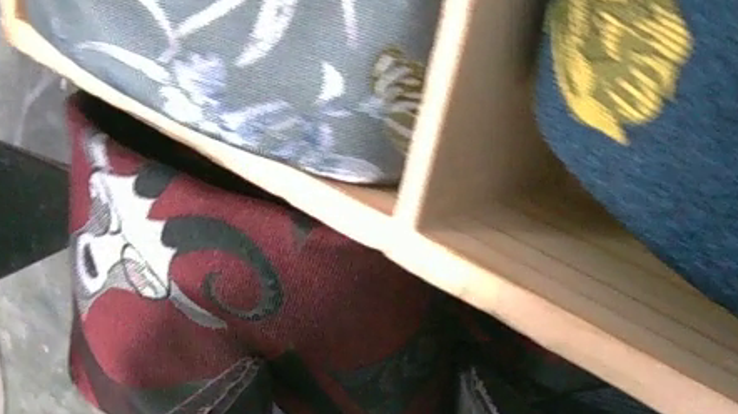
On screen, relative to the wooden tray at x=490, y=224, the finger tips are lower.
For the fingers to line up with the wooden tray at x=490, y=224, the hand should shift 2 centimeters right.
